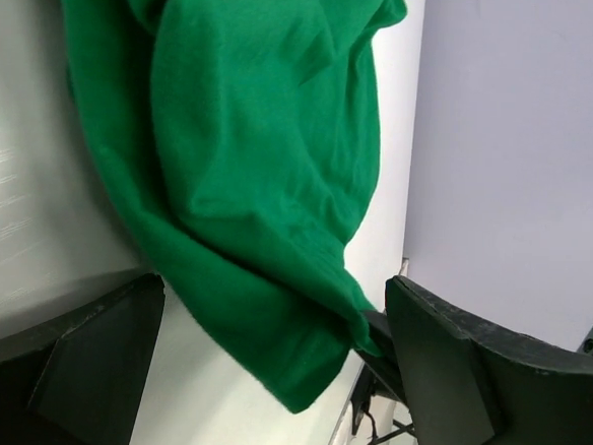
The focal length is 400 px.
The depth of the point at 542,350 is 7 centimeters.
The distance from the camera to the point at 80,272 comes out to 12 centimeters.
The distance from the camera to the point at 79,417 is 9 centimeters.
